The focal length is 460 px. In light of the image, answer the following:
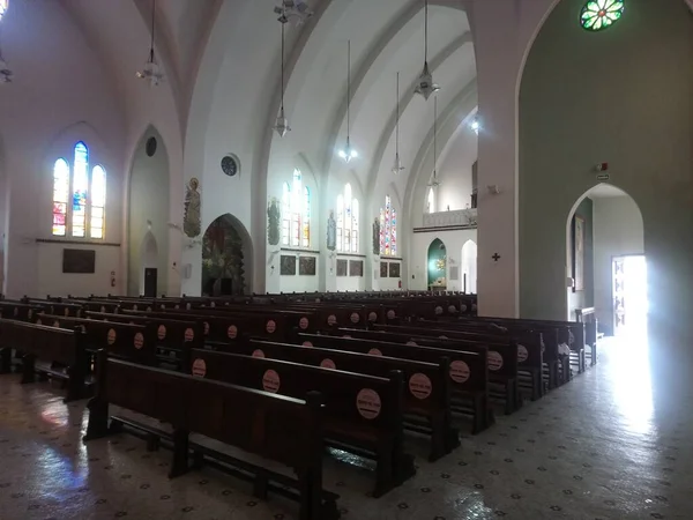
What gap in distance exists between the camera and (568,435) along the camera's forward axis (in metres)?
4.52

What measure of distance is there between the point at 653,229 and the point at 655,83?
10.1 feet

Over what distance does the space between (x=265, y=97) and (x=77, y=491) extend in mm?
17064

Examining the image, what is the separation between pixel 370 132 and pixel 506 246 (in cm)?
1409

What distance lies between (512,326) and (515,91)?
6.10m

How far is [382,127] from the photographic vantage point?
23.4m

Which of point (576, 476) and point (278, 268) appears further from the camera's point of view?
point (278, 268)

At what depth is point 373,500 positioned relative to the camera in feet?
10.2

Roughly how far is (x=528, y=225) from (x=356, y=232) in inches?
538

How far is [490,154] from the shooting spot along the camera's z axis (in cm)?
1117

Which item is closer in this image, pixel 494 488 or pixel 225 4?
pixel 494 488

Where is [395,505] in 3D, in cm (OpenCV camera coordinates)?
(32, 162, 305)

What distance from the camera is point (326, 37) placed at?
1703cm

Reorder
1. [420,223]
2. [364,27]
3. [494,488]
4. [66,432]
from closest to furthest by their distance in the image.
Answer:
[494,488]
[66,432]
[364,27]
[420,223]

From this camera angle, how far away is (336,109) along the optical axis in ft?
68.9

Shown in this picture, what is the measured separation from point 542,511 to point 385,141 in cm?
2191

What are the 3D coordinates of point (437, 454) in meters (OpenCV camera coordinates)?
(0.76, 1.63, 3.85)

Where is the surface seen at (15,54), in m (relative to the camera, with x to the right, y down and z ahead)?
(-10.95, -6.79, 15.26)

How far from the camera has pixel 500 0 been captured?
429 inches

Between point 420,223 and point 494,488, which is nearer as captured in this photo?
point 494,488

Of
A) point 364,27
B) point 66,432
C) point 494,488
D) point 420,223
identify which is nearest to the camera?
point 494,488

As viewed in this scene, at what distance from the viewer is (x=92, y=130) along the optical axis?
57.1 ft

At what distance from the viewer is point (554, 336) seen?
21.6ft
